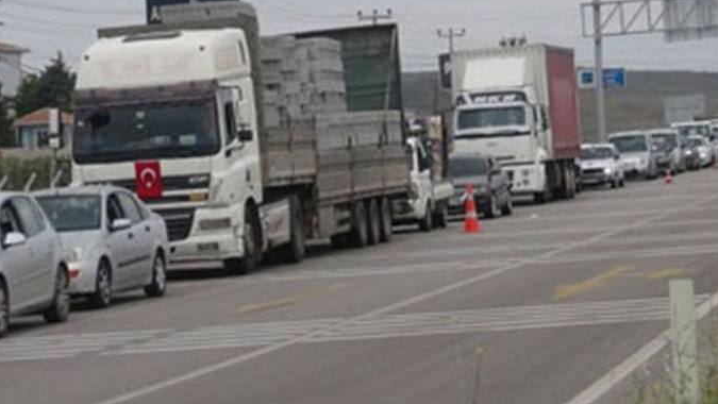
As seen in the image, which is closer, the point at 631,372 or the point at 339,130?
the point at 631,372

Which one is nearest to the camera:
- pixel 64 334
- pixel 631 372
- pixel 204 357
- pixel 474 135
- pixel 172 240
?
pixel 631 372

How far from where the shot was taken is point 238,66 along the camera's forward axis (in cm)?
3476

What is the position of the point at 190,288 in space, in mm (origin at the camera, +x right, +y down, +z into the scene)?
(-2445, 1263, 32164)

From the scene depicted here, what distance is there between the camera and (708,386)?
1242 cm

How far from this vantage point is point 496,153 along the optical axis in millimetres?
59453

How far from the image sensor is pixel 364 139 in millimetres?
41633

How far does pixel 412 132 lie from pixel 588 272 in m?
20.2

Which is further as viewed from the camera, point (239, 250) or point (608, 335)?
point (239, 250)

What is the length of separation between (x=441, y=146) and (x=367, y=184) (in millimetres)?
10035

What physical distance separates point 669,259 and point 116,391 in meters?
15.3

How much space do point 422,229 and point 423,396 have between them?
33.6 meters

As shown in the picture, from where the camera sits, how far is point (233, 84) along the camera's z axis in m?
34.3

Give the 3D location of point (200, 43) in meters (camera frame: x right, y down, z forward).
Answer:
(-2.43, -2.44, 33.85)

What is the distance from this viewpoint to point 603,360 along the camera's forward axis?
18.0 m

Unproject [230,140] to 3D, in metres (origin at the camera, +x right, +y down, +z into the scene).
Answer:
(-1.97, -0.94, 33.91)

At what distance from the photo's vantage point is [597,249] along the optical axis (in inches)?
1398

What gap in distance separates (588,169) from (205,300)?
45721 millimetres

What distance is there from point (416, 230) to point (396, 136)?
19.1 ft

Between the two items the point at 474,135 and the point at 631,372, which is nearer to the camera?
the point at 631,372

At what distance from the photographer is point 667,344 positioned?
61.8 feet

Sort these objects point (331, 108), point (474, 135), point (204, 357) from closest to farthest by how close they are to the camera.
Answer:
point (204, 357), point (331, 108), point (474, 135)

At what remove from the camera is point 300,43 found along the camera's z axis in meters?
38.8
